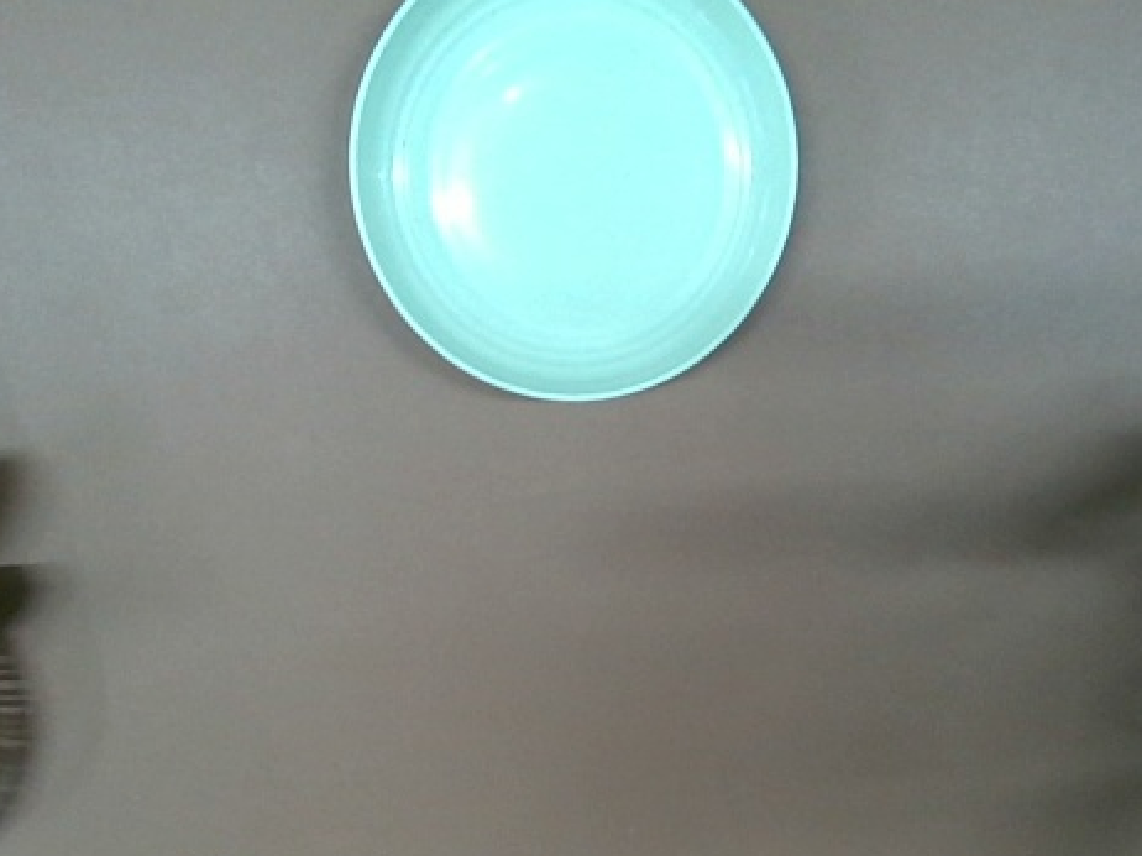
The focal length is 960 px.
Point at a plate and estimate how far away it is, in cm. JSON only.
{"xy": [574, 124], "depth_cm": 43.6}
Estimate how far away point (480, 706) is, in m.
0.523
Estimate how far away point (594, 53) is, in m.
0.427
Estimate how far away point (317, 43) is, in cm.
42.6
